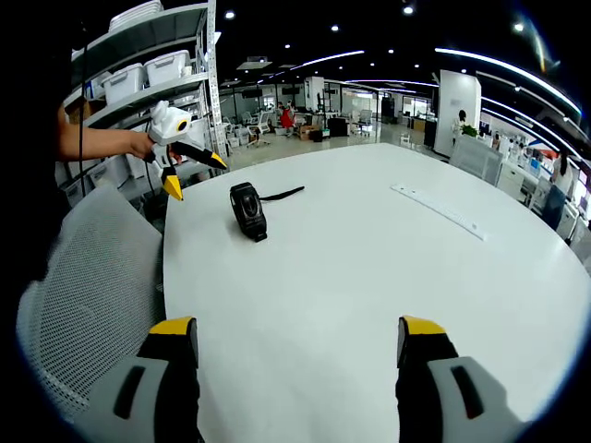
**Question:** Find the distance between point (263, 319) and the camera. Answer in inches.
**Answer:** 8.6

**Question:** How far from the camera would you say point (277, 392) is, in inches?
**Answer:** 5.6

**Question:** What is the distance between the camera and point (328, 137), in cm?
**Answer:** 466.7

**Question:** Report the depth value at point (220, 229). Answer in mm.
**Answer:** 378

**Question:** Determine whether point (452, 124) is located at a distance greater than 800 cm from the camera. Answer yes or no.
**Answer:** no

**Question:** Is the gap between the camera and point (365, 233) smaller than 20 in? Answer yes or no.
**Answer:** yes

